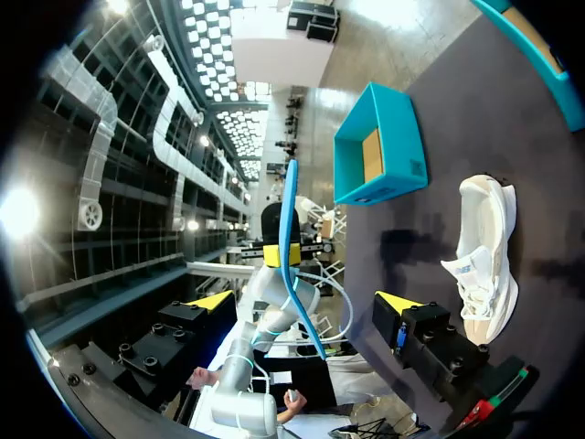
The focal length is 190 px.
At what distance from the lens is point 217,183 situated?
790.0 centimetres

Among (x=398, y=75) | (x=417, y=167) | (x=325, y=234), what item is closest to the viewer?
(x=417, y=167)

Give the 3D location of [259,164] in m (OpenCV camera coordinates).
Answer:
(-2.080, -2.726, 8.170)

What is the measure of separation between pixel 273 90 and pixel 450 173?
7.893m

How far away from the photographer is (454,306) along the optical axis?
294 millimetres

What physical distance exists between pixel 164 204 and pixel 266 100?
5.497 m

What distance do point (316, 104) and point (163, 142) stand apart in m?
4.896

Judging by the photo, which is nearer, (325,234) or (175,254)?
(325,234)

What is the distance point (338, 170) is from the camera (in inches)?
29.51

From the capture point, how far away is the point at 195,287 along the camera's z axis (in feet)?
21.863

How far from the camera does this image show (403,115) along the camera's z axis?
16.31 inches

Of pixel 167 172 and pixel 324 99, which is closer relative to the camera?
pixel 324 99

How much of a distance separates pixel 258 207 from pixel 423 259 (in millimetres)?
8069

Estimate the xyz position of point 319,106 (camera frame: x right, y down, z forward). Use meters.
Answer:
(0.421, -3.585, 5.040)

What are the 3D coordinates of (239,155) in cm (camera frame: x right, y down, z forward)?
(-303.7, -315.3, 804.0)

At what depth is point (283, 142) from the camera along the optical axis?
7387 millimetres

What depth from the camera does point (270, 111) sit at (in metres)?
6.762

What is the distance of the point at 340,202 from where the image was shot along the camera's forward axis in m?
0.719

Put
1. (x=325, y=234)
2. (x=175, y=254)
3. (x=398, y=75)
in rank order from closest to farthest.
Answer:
(x=398, y=75)
(x=325, y=234)
(x=175, y=254)

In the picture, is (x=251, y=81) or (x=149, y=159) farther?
(x=251, y=81)

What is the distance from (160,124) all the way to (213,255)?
18.641 ft

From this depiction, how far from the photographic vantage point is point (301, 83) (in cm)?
513.2

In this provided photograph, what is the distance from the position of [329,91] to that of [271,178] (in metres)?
4.631
